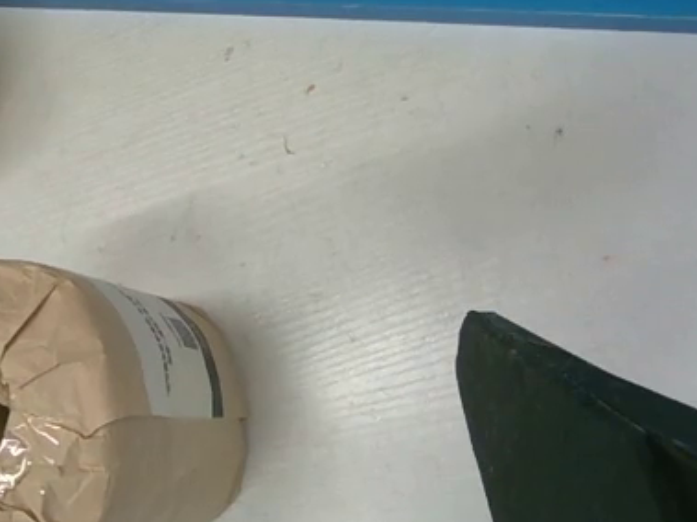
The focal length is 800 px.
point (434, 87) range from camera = 34.4 centimeters
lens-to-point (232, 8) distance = 36.8 centimeters
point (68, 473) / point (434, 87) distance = 21.6 centimeters
